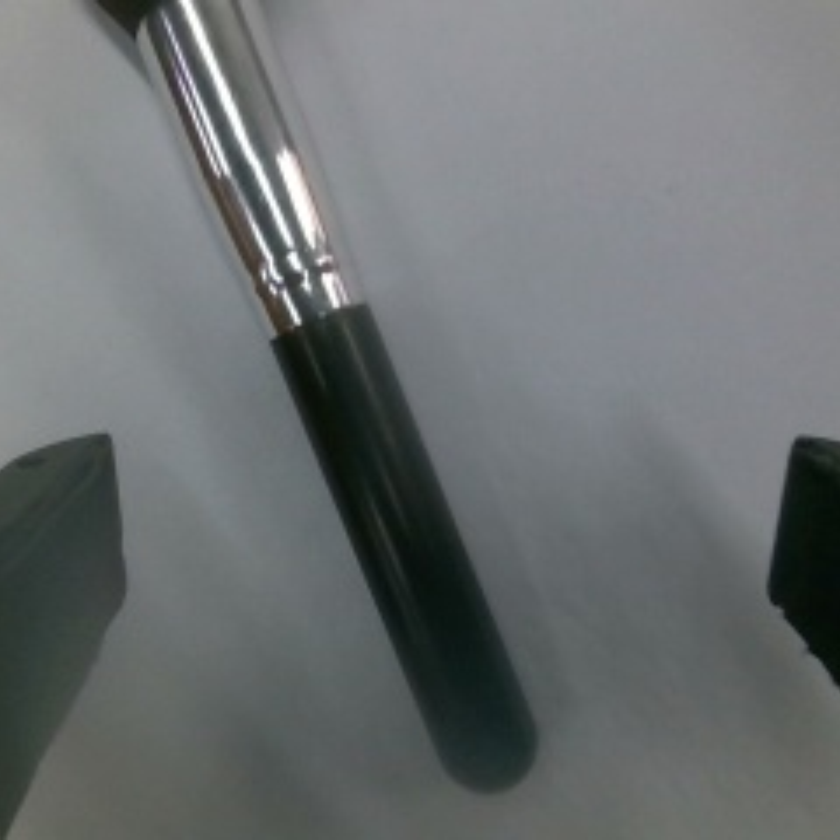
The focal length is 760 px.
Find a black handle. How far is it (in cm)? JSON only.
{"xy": [334, 358], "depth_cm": 11.4}
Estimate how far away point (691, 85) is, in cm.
12.3
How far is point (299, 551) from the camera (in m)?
0.133
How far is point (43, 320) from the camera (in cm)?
13.4
